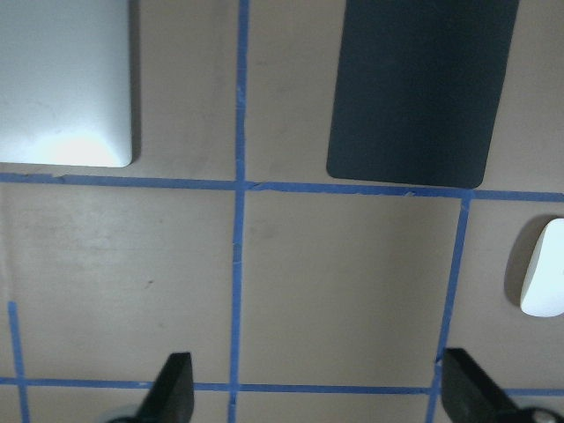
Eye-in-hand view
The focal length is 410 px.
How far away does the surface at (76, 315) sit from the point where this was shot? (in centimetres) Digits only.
45.6
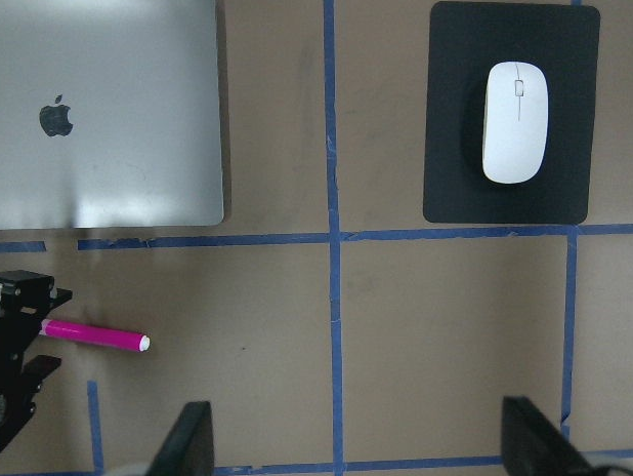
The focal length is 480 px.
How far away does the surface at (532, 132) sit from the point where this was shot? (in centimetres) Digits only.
43.5
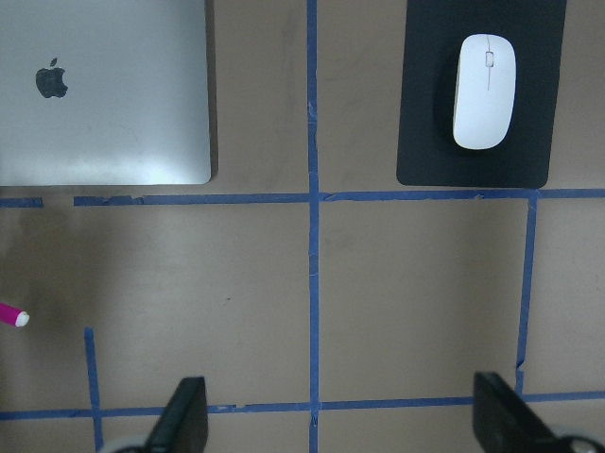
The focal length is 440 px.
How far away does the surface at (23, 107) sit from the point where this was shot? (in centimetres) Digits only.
43.4
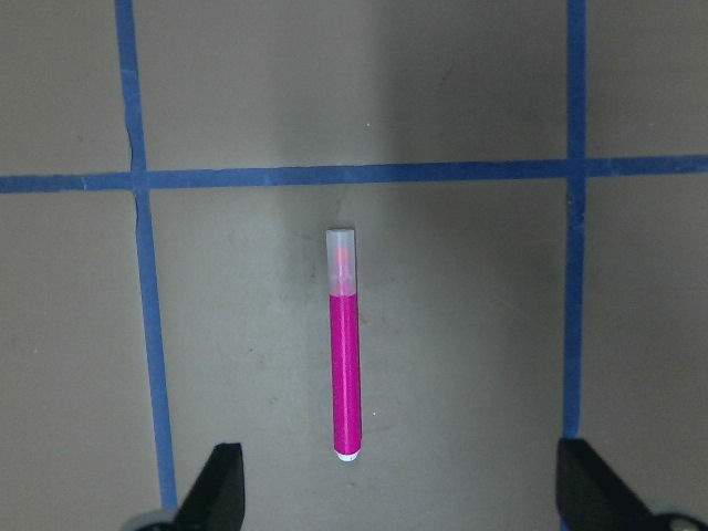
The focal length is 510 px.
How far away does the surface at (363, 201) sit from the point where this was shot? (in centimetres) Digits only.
28.3
